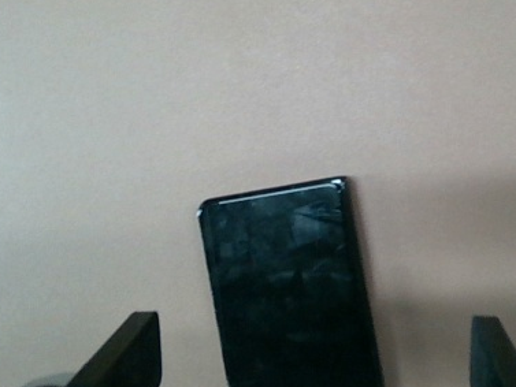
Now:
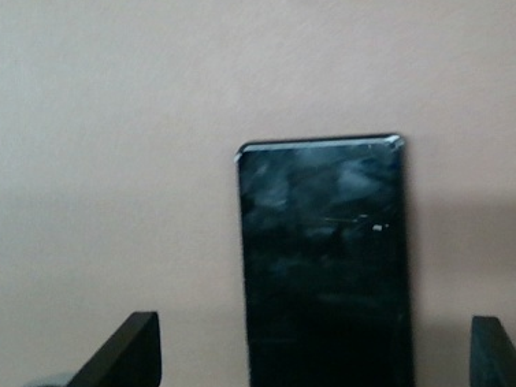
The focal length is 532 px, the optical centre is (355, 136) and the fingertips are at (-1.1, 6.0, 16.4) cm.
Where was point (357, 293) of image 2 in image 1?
[322, 329]
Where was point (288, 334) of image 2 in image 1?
[263, 375]
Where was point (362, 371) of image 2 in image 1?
out of view
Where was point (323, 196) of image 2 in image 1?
[281, 242]
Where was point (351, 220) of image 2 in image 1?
[308, 262]
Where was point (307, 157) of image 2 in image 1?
[262, 208]
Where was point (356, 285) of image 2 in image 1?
[320, 321]
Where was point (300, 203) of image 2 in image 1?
[260, 251]
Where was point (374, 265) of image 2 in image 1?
[335, 301]
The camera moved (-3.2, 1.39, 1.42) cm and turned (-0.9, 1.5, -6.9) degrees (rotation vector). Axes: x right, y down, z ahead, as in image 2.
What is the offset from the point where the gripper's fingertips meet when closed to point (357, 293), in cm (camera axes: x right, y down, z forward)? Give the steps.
In image 1: (322, 329)
Lens distortion: small
Corrected for the turn = (322, 329) rotated by (0.9, -1.5, 6.9) degrees = (286, 314)
Disparity in x = 286 - 357 = -71 px
Pixels from centre = 286 - 355 = -69 px
Depth = (focal length · move right - pixels from centre · move ahead) / disparity = (532 · (-3.2) - (-69) · 1.42) / (-71) = (-1702.4 - (-97.98)) / (-71) = -1604.42 / (-71) = 22.6 cm
Right of the camera = (x - centre x) · depth / focal length = (357 - 355) · 22.6 / 532 = 0.1 cm
Down from the camera = (y - centre y) · depth / focal length = (293 - 136) · 22.6 / 532 = 6.7 cm
From the fingertips = (right, down, depth) - fingertips = (0.1, 6.7, 22.6) - (-1.1, 6.0, 16.4) = (1.2, 0.7, 6.2) cm
Between the fingers? no
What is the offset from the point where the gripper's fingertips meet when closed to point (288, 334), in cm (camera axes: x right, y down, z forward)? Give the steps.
In image 1: (263, 375)
Lens distortion: small
Corrected for the turn = (263, 375) rotated by (0.9, -1.5, 6.9) degrees = (222, 353)
Disparity in x = 222 - 288 = -66 px
Pixels from centre = 222 - 355 = -133 px
Depth = (focal length · move right - pixels from centre · move ahead) / disparity = (532 · (-3.2) - (-133) · 1.42) / (-66) = (-1702.4 - (-188.86)) / (-66) = -1513.54 / (-66) = 22.9 cm
Right of the camera = (x - centre x) · depth / focal length = (288 - 355) · 22.9 / 532 = -2.9 cm
Down from the camera = (y - centre y) · depth / focal length = (334 - 136) · 22.9 / 532 = 8.5 cm
From the fingertips = (right, down, depth) - fingertips = (-2.9, 8.5, 22.9) - (-1.1, 6.0, 16.4) = (-1.8, 2.5, 6.5) cm
Between the fingers? no
